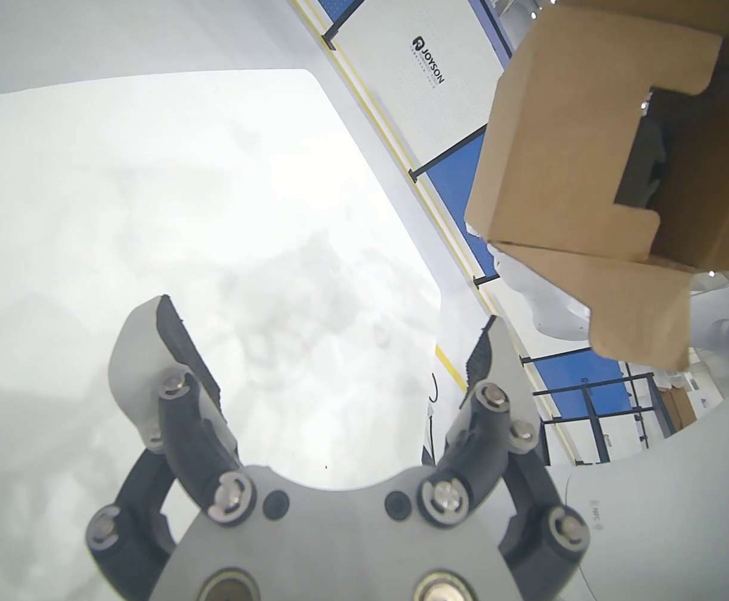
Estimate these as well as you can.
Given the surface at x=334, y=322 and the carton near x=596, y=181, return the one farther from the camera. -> the surface at x=334, y=322
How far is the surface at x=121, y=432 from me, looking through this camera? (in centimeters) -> 16.0 centimeters
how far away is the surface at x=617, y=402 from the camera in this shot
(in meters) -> 3.167 meters
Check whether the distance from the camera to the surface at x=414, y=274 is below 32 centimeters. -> no
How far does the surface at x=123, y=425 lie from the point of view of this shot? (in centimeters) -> 16.2 centimeters
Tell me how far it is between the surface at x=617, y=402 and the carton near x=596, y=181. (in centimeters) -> 425.5 centimeters
